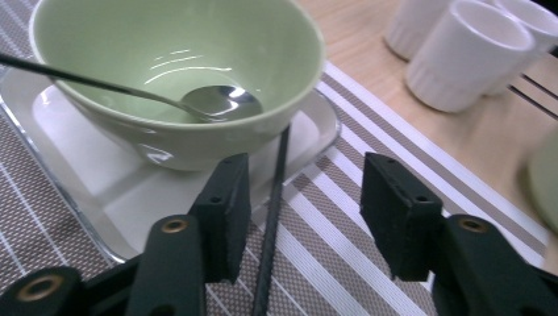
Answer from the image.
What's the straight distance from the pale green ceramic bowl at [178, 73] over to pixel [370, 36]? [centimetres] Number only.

20.6

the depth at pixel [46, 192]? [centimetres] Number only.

13.9

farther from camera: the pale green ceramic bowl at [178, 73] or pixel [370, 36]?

pixel [370, 36]

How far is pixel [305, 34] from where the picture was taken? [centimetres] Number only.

15.3

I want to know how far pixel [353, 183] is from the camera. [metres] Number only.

0.183

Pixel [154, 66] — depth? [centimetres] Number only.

17.4

